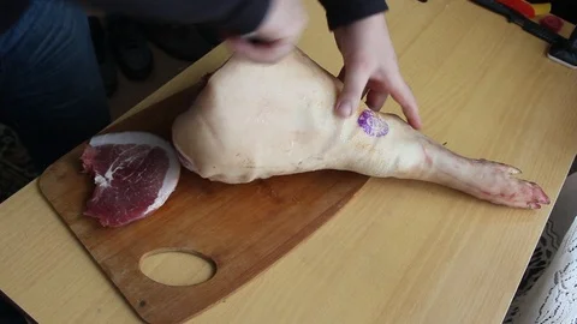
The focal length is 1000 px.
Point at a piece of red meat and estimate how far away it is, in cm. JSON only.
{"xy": [129, 175], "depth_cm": 149.7}
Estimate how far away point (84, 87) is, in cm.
174.1
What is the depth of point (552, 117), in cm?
172.4
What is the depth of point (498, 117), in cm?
170.0
